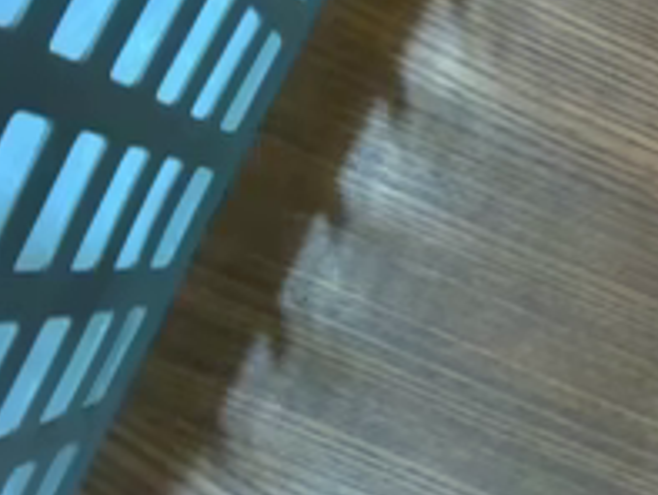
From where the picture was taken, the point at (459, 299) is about 30.3 centimeters away.
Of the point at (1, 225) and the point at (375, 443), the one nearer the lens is the point at (1, 225).
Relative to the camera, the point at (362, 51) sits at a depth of 31.7 centimeters.
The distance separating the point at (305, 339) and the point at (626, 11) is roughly 12.9 centimeters.
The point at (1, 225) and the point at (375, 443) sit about 14.1 centimeters from each other.
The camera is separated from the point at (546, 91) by 30.1 centimeters.
